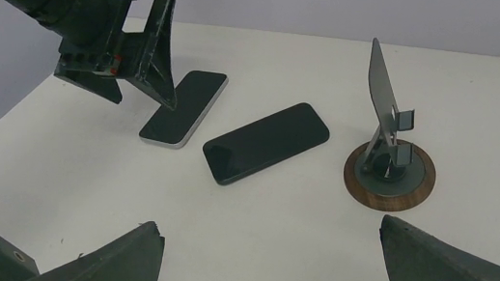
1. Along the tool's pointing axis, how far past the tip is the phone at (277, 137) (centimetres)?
Approx. 25.1 centimetres.
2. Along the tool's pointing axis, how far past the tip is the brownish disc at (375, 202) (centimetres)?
Approx. 14.4 centimetres.
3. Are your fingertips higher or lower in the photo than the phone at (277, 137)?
The fingertips are lower in the photo.
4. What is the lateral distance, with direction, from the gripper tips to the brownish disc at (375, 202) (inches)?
Looks like 4.0 inches right.
